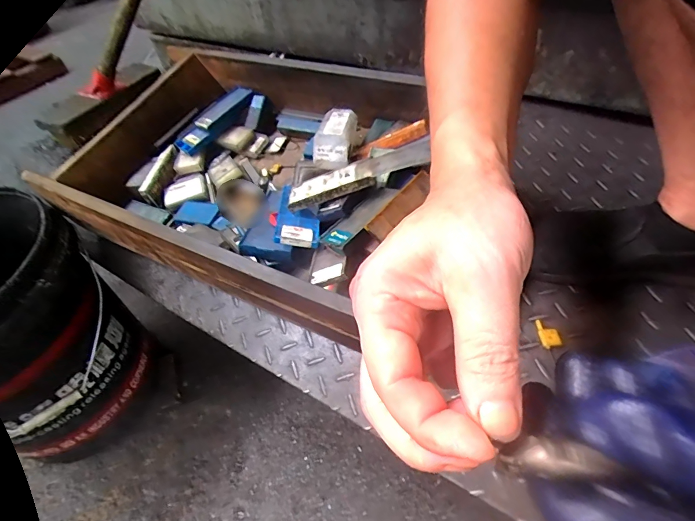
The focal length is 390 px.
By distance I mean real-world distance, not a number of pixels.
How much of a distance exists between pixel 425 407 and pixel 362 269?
0.07 m

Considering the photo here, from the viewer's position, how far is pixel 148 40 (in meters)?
1.11

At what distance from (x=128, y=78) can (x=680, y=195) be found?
85.8 cm

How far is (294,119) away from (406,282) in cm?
47.4

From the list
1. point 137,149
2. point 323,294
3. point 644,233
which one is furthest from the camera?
point 137,149

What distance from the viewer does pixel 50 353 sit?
0.49m

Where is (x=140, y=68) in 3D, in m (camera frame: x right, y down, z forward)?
(-0.398, -0.370, 0.754)

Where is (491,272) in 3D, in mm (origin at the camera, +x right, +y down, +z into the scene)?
(56, 5, 152)

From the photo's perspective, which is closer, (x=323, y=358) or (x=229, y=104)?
(x=323, y=358)

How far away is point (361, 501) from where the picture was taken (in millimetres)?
577

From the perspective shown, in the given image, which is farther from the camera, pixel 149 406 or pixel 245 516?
pixel 149 406

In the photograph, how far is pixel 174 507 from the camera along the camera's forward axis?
601mm

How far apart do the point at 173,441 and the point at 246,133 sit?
525 mm

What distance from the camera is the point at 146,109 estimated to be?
604 millimetres

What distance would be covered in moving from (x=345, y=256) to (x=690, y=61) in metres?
0.31

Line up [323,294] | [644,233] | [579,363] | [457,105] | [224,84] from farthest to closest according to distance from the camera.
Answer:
[224,84] → [644,233] → [323,294] → [457,105] → [579,363]

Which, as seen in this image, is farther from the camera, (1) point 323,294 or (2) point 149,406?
(2) point 149,406

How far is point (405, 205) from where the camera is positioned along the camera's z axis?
0.38m

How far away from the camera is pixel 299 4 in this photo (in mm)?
728

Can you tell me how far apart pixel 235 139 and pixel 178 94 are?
6.62 inches

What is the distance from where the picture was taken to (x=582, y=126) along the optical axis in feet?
2.03

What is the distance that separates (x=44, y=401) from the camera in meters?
0.52

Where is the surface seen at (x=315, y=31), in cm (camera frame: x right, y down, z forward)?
(-6.3, -44.5, 76.4)
